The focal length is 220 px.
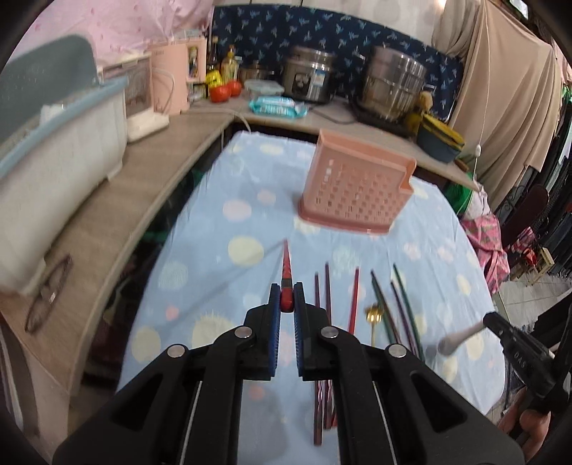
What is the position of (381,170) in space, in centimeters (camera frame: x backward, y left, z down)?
(-29.1, -13.8, -9.0)

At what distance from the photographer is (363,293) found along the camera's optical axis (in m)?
0.306

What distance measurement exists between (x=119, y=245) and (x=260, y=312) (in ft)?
0.822

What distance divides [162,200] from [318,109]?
75.3 cm

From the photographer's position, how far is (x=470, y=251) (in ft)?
1.406

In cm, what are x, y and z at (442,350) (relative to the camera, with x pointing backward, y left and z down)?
(-25.0, -25.2, 19.0)

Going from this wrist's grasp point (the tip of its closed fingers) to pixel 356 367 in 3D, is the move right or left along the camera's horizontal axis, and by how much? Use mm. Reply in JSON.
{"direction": "right", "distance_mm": 22}

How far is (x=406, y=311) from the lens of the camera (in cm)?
29.4

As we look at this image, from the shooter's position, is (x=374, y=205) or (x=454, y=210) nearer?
(x=374, y=205)

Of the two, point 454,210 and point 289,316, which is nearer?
point 289,316

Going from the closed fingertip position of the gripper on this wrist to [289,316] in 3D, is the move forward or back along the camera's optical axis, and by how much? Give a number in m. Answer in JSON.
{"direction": "forward", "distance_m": 0.135}

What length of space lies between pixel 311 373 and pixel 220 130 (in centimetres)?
56.2

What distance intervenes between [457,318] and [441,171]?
0.635m

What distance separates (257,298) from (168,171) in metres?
0.273

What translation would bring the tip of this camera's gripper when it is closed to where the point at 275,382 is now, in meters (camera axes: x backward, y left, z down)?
(-0.075, 0.012, 0.135)

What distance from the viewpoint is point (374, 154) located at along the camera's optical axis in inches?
13.21

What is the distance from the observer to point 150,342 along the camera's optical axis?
20.4cm

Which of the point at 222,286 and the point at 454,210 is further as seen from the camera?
the point at 454,210

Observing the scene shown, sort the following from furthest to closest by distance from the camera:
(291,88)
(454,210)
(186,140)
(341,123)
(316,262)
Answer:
(454,210) → (291,88) → (341,123) → (186,140) → (316,262)

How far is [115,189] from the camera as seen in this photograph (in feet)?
0.966

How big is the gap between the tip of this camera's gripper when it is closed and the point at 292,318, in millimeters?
154

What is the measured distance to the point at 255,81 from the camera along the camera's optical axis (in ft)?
2.643

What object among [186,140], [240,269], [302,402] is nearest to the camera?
[302,402]

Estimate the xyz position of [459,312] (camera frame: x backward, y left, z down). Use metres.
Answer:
(-0.302, -0.329, 0.152)

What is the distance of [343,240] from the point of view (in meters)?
0.366

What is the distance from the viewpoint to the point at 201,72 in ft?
1.606

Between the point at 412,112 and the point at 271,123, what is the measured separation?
0.751m
